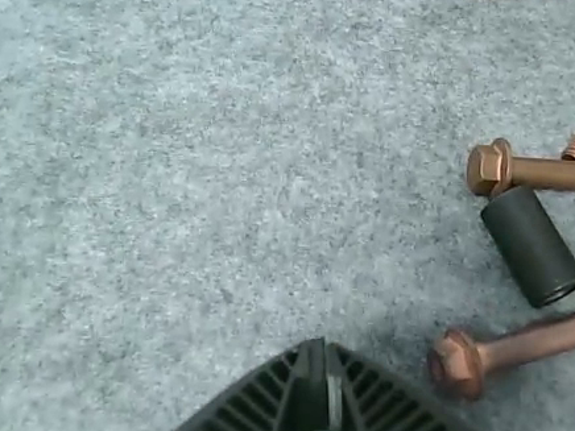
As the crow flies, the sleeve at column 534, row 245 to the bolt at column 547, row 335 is 26 mm.
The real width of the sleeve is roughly 18 mm.
